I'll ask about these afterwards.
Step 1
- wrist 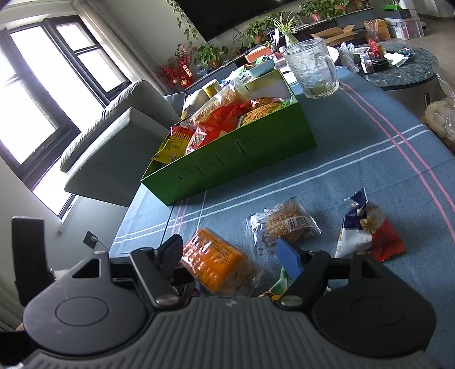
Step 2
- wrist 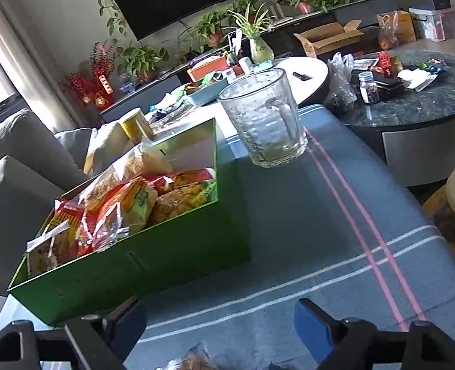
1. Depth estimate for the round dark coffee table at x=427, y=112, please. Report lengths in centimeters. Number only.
67.3
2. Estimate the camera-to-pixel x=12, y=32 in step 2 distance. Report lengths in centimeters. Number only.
184.2
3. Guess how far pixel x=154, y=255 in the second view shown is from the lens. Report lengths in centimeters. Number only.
26.6
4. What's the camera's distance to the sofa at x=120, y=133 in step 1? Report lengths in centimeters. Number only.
59.1
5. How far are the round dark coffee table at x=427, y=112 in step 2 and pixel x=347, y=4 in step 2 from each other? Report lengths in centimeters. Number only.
199.7
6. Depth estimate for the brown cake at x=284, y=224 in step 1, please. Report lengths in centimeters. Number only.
18.0
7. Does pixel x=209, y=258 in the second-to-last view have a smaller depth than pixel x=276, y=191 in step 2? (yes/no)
yes
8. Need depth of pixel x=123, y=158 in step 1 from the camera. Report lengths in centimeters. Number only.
70.1
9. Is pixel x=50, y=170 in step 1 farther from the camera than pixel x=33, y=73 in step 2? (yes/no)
no
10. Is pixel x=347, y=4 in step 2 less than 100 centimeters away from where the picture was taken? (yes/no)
no
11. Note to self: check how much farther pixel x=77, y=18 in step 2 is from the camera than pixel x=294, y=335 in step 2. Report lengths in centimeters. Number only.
193.8
